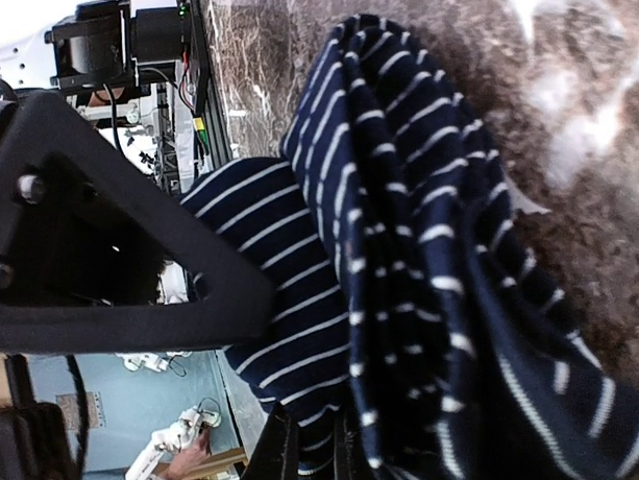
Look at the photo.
From where this photo was taken, how far away is point <494, 352>? Roughly is fine. -> 5cm
Of the two, point <337, 195> and point <246, 132>, which one is farther back? -> Point <246, 132>
How far off is point <392, 10> from point <406, 290>? Roughly is fine. -> 6cm
closest to cam between point <392, 10> and point <291, 111>? -> Point <392, 10>
Not the pixel distance, the real one: how far is point <291, 111> from point <494, 352>? Roughly is fine. -> 12cm
